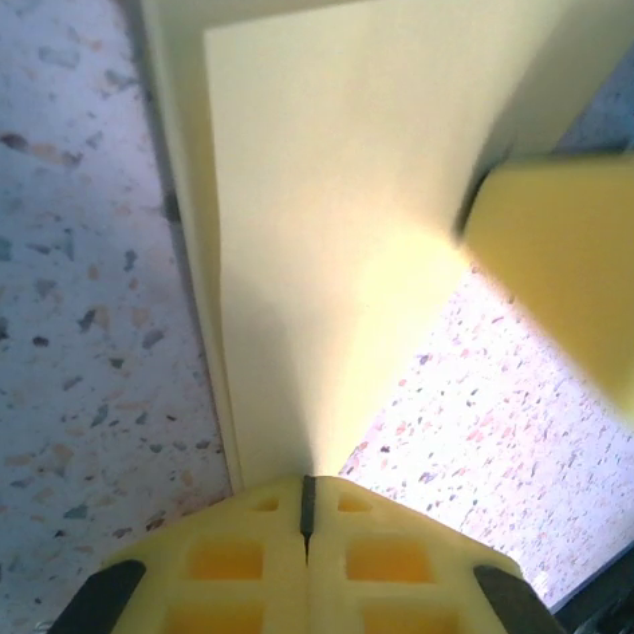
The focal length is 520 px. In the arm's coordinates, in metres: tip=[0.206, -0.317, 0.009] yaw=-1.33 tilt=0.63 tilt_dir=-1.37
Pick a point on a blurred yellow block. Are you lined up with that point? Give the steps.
Blurred yellow block: at (609, 262)
Going straight down, the gripper lands at: (300, 498)
Error right in the image ≈ 0.027 m
Error up in the image ≈ 0.049 m
Image right, in the arm's axes = (cos(yaw), sin(yaw)) = (cos(-1.33), sin(-1.33)) = (0.238, -0.971)
Image up, in the arm's axes = (-sin(yaw), cos(yaw)) = (0.971, 0.238)
Move = error right × image right + error up × image up = 0.027 × (0.238, -0.971) + 0.049 × (0.971, 0.238) = (0.054, -0.015) m
New position = tip + move = (0.206, -0.317) + (0.054, -0.015) = (0.260, -0.332) m
Distance to move = √(0.054² + (-0.015)²) = 0.056 m
Lined up (within 0.02 m)? 0.056 ≥ 0.02, so no
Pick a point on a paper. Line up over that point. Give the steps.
Paper: at (327, 195)
Going straight down, the gripper lands at: (300, 498)
Error right in the image ≈ 0.003 m
Error up in the image ≈ 0.055 m
Image right, in the arm's axes = (cos(yaw), sin(yaw)) = (cos(-1.33), sin(-1.33)) = (0.238, -0.971)
Image up, in the arm's axes = (-sin(yaw), cos(yaw)) = (0.971, 0.238)
Move = error right × image right + error up × image up = 0.003 × (0.238, -0.971) + 0.055 × (0.971, 0.238) = (0.054, 0.010) m
New position = tip + move = (0.206, -0.317) + (0.054, 0.010) = (0.260, -0.307) m
Distance to move = √(0.054² + 0.010²) = 0.055 m
Lined up already (within 0.02 m)? 0.055 ≥ 0.02, so no
